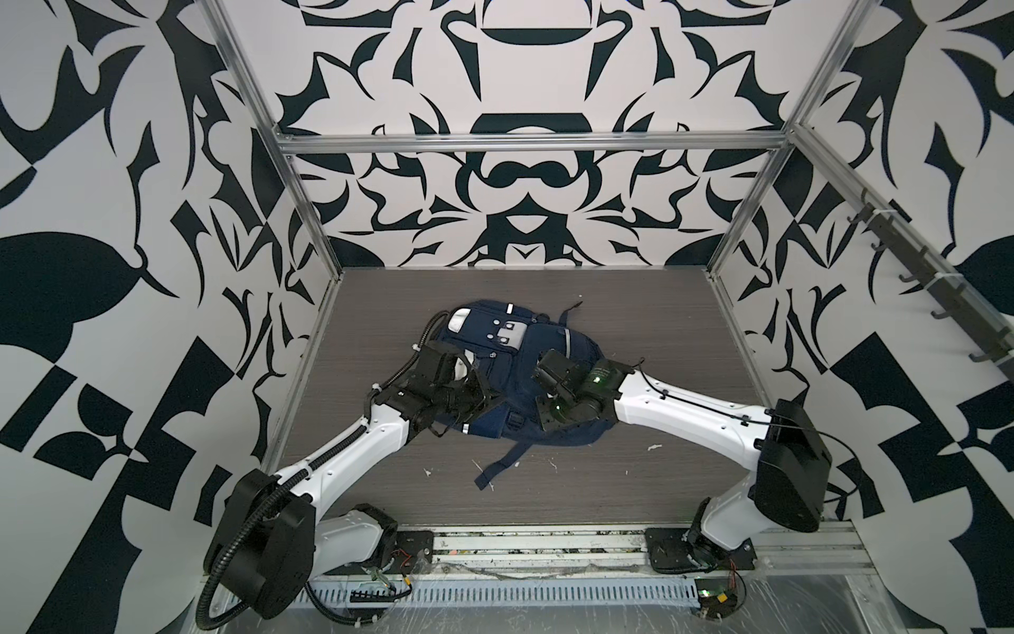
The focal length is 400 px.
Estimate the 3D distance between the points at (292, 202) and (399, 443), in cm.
79.5
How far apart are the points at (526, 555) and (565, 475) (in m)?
0.17
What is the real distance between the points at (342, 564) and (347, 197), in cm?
86.5
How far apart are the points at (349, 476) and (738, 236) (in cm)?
117.4
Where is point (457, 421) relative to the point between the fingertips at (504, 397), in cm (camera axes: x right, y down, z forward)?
-9.1, 3.5, -5.4
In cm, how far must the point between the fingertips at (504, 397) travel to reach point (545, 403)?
11.5
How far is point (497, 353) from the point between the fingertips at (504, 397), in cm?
12.5
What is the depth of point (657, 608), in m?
0.70
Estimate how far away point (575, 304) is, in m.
1.14
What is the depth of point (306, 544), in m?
0.43
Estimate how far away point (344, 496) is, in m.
0.50
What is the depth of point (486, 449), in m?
0.88
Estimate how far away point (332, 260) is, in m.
1.24
